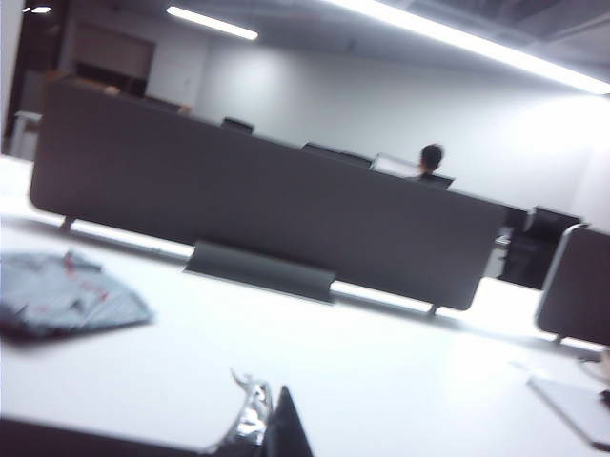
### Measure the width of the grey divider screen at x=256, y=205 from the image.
28.2 centimetres.

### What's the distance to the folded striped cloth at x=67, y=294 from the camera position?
69.1 centimetres.

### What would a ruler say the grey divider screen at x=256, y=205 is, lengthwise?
118.9 centimetres.

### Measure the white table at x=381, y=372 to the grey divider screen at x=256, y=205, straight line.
51.7 centimetres.

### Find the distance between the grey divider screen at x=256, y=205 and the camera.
109.8 centimetres.

